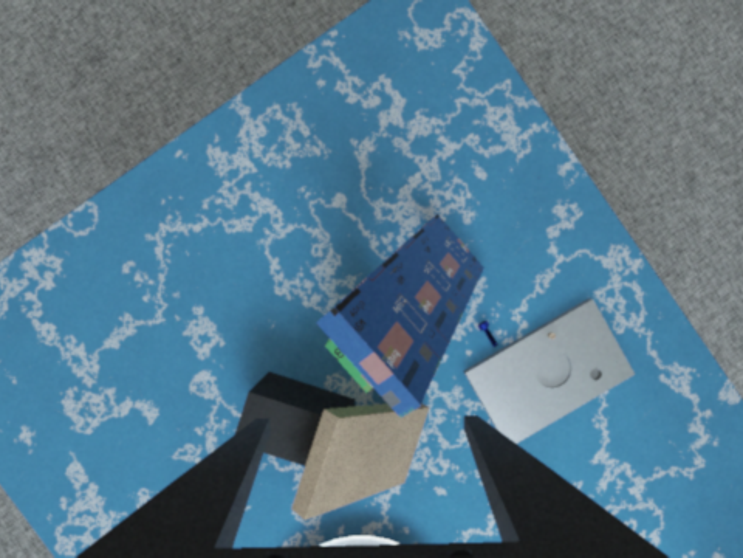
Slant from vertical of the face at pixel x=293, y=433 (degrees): 90
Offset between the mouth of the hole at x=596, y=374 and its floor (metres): 0.007
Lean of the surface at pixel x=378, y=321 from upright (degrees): 29
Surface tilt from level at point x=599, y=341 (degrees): 0
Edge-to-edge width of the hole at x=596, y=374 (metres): 0.012
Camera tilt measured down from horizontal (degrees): 89
